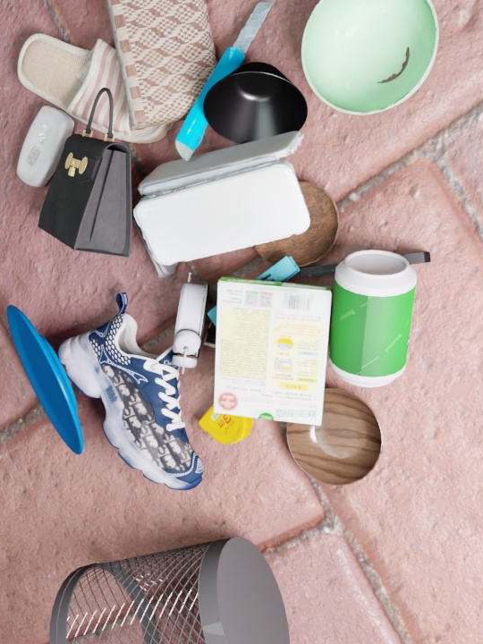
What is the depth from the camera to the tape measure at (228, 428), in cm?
106.7
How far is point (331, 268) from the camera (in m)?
0.960
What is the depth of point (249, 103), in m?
0.959
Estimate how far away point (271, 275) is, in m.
1.002
